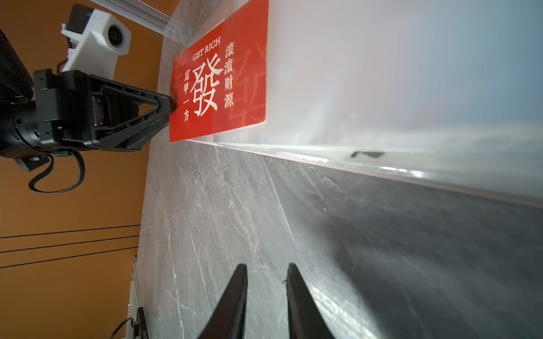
the red card @ 217,91 L-R distance from jaws (centimeters): 4.4 left
the red card @ 217,91 forward offset from the fingertips along the tool axis (centimeters): 11.4
Camera frame vertical offset sign from the tool axis for the red card @ 217,91: up
